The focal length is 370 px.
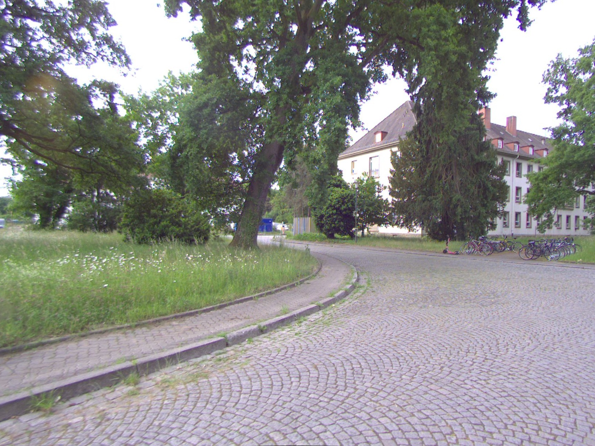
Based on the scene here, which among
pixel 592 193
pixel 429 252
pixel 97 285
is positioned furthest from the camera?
pixel 592 193

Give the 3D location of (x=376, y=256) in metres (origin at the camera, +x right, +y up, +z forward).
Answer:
(4.05, -1.63, 18.65)

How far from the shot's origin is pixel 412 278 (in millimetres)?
10866

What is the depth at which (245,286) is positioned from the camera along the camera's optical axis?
790 cm

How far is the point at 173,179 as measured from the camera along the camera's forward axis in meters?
15.6

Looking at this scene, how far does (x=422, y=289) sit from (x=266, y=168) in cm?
972

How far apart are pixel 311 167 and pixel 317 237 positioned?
26092mm

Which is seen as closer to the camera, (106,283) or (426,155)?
(106,283)

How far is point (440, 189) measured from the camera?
1173 inches

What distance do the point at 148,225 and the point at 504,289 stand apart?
19349 millimetres

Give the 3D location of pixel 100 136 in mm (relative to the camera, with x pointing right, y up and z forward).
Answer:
(-8683, 3647, 16213)

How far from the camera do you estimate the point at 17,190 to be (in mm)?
37766

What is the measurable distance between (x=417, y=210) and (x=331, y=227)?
365 inches

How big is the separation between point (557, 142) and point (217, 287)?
38482 millimetres

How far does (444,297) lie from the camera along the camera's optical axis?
320 inches

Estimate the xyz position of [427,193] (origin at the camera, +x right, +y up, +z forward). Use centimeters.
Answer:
(1044, 229, 2929)

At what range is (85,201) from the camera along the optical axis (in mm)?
37579

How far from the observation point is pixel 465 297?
8.15m

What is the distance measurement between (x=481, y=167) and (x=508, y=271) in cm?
1817

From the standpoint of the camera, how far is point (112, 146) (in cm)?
1976

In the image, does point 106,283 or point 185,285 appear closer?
point 106,283

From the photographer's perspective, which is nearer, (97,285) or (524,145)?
(97,285)

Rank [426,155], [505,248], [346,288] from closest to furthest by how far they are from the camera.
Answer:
1. [346,288]
2. [505,248]
3. [426,155]
